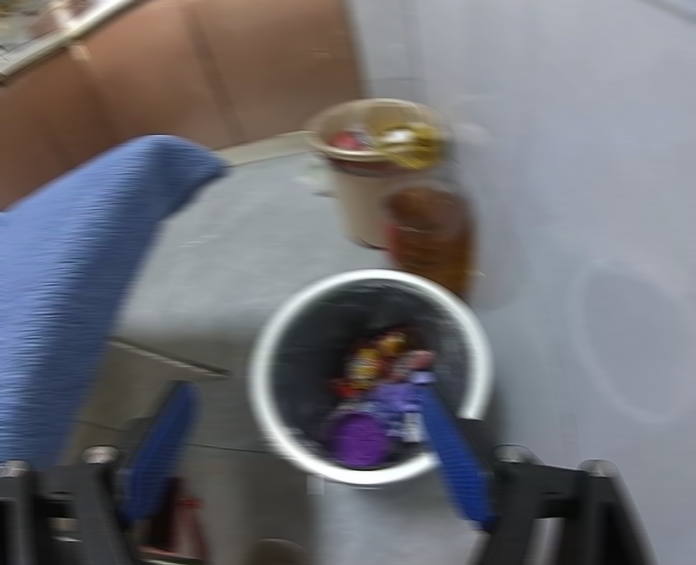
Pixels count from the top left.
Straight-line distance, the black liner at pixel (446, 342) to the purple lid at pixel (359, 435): 7.1 inches.
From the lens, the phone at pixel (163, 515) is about 17.2 inches away.
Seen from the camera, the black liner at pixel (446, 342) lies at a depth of 14.9 inches.
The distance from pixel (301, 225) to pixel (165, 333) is 18.0 inches.
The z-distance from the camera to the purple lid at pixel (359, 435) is 17.1 inches.
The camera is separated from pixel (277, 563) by 14.4 inches.
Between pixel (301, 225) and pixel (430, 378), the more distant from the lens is pixel (301, 225).
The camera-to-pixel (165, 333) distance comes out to 29.0 inches.
